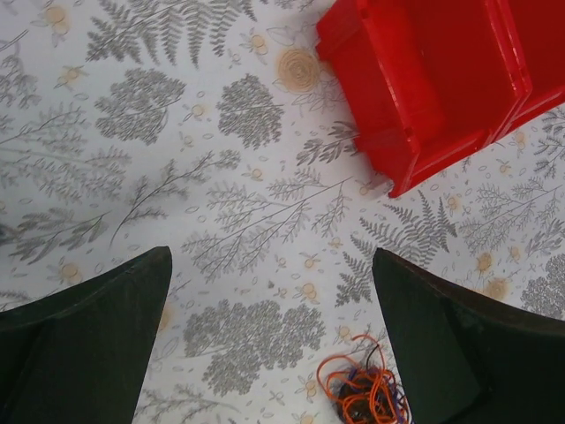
Could you tell me how far apart the spot at 451,57 and the spot at 451,315 really are? Report lengths in cm. 31.1
How far back from the lens is the spot at 462,62? Report lengths in cm. 31.0
the depth at the spot at 464,217? Report lengths in cm. 37.3
Which lies at a shorter distance from the camera: the spot at 451,315 or the spot at 420,68? spot at 451,315
For this image, determine the depth of the spot at 535,26. Report lengths in cm. 35.8
depth from camera for the spot at 208,13
Report lengths in cm. 28.6
Please report the distance between the lens and the spot at 451,57. Report lengths in cm. 31.6
If I drew a straight line from the spot at 535,26 to the spot at 208,13, how long would it be? Report lengths in cm. 33.6
